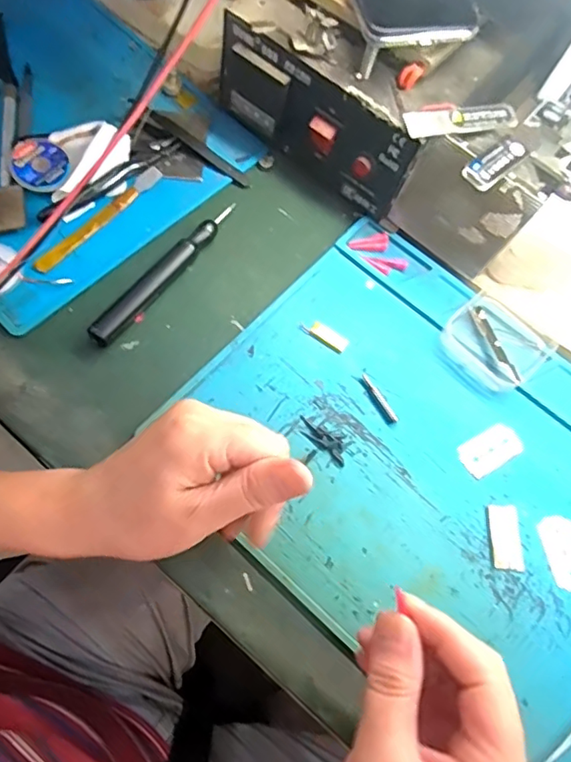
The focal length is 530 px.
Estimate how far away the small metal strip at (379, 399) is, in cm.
35.7
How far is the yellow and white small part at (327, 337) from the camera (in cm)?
36.9
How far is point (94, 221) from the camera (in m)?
0.393
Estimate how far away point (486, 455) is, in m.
0.344
